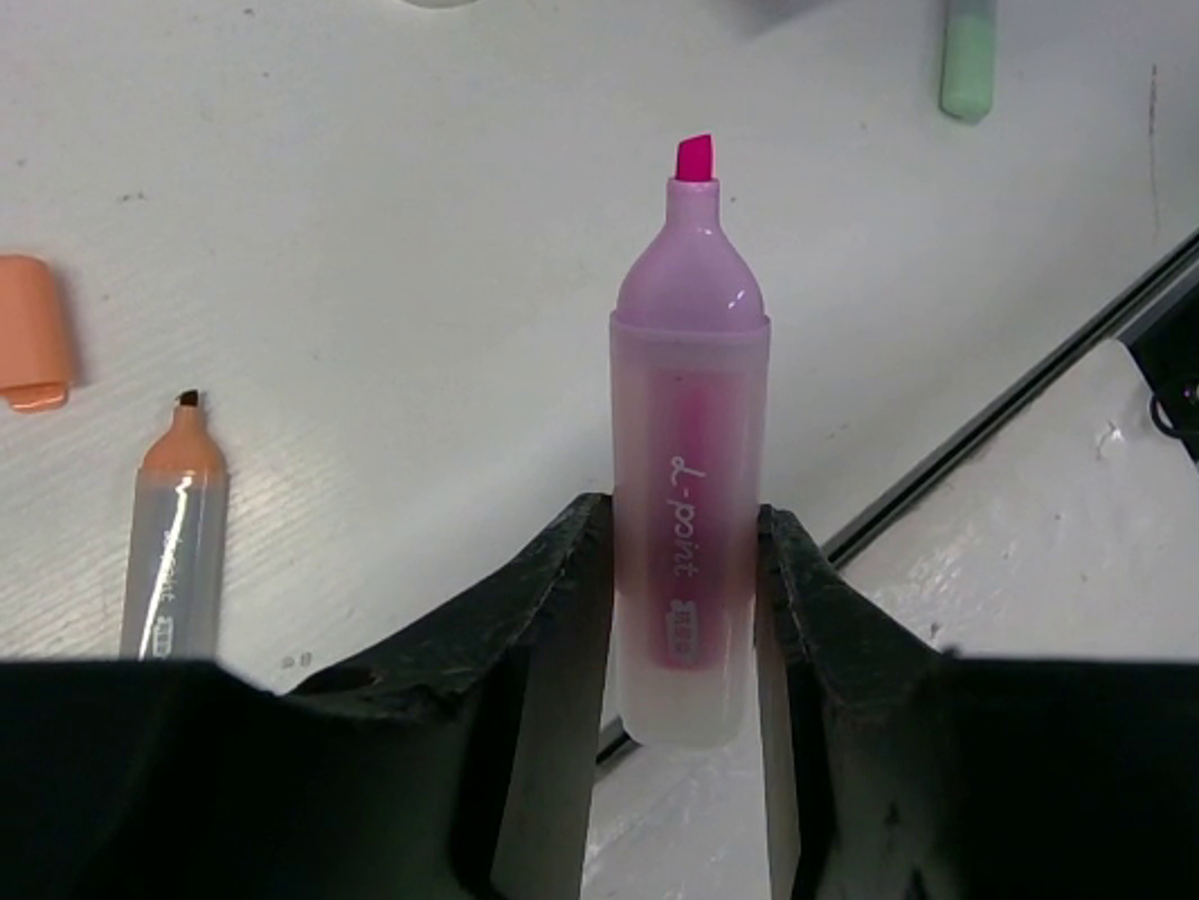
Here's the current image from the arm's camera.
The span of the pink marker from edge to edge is 22 mm.
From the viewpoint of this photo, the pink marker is 123 mm away.
